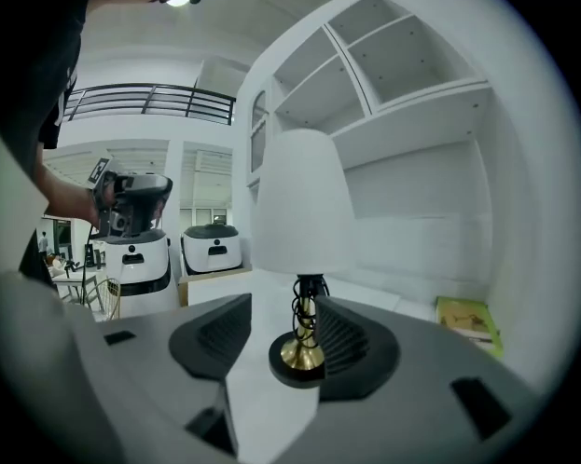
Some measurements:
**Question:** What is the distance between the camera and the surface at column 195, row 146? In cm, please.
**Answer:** Around 178.4 cm.

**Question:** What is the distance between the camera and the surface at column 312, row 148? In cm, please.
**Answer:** Around 14.2 cm.

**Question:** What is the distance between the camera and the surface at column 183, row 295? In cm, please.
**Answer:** Around 76.2 cm.

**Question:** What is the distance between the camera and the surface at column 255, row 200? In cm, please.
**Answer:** Around 77.1 cm.

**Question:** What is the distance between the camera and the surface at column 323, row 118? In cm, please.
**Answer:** Around 61.4 cm.

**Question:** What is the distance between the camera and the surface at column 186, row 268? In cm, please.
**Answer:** Around 109.1 cm.

